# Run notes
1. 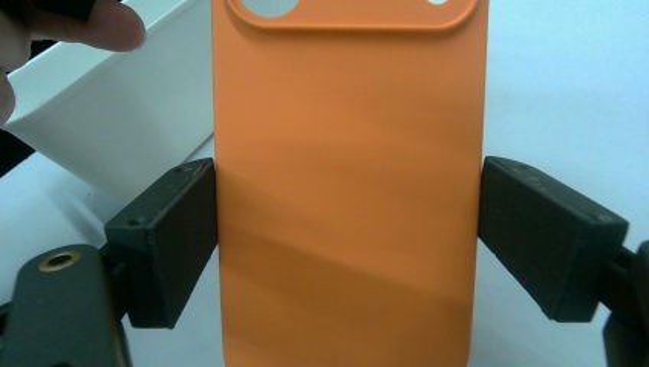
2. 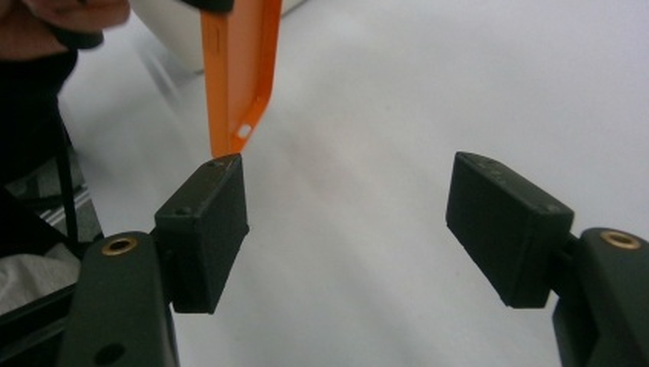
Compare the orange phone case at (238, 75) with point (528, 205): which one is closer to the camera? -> point (528, 205)
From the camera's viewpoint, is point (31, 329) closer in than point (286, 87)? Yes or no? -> Yes.
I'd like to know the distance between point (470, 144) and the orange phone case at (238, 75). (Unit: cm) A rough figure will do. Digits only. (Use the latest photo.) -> 17
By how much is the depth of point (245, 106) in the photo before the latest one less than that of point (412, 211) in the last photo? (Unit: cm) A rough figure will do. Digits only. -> 14
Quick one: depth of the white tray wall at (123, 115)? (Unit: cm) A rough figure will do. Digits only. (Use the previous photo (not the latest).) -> 22
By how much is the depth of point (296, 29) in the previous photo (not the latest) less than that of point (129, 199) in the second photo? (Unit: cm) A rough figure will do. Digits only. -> 21
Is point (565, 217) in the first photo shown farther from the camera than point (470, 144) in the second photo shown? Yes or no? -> No.
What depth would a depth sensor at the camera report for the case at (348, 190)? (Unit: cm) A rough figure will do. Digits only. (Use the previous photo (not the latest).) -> 9
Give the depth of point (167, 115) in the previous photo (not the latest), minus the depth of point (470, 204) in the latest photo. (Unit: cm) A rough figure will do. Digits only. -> 15
